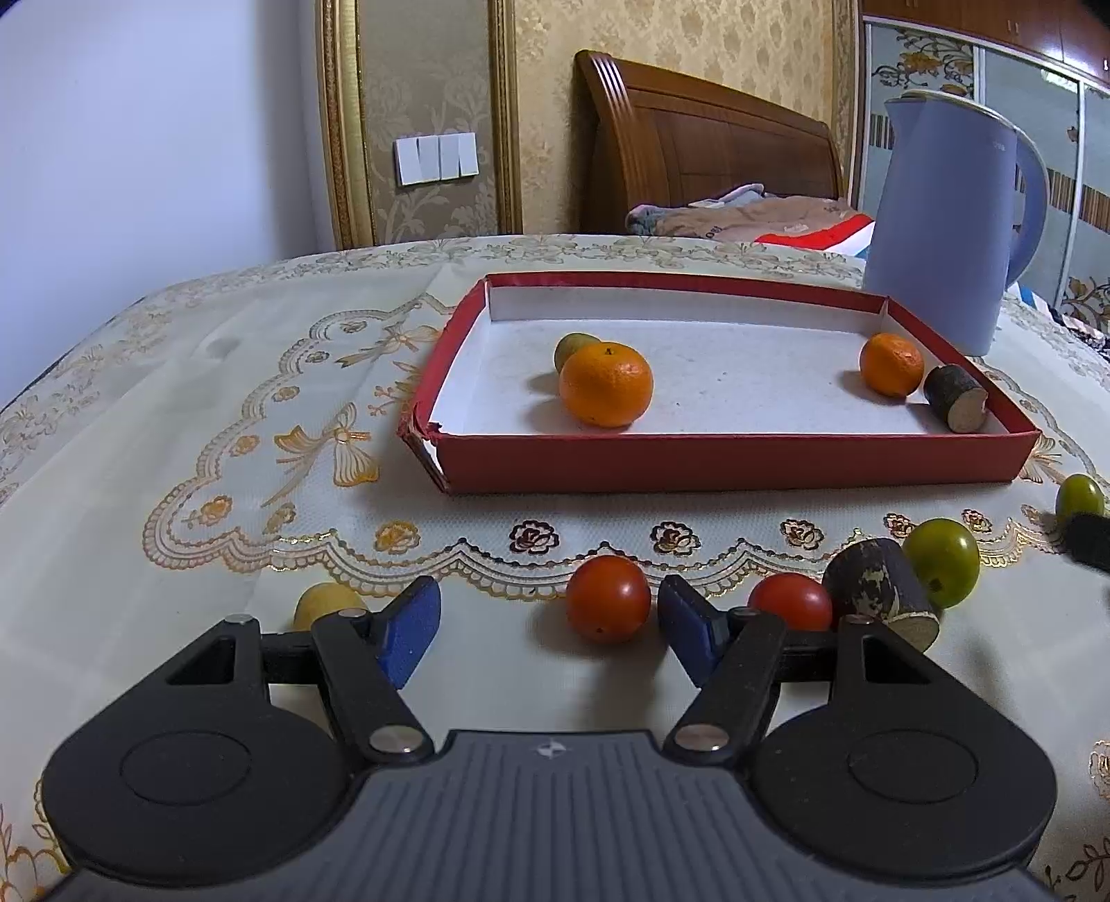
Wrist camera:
Input: A speaker who always confuses left and right asks for 'the right one' of the red tomato near (607, 590) and the green fruit near (942, 552) in this picture. Which do they actually want, the red tomato near (607, 590) or the green fruit near (942, 552)?
Output: the red tomato
Input: Assuming the lens faces south, is the red tomato near (607, 590) west or east of the green fruit near (942, 552)?
Output: east
